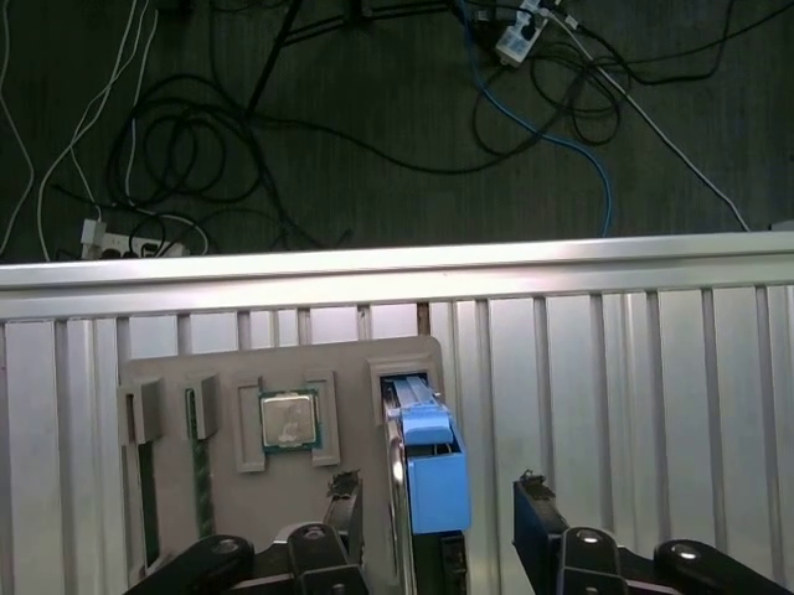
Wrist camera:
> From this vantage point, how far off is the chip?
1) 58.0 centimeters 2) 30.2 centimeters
2
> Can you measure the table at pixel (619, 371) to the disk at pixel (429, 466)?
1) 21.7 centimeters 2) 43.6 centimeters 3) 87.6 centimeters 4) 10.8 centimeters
1
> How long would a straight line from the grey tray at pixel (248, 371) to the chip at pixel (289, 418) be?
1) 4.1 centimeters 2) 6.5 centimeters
1
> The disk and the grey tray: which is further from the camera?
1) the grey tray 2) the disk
1
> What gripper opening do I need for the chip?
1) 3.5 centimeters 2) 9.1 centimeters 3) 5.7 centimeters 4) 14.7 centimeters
1
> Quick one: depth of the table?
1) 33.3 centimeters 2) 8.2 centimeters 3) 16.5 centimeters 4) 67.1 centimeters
1
